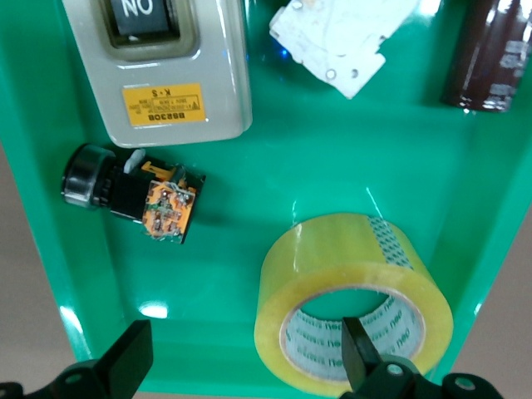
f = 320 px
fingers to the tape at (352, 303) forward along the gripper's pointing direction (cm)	7
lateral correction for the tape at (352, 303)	right
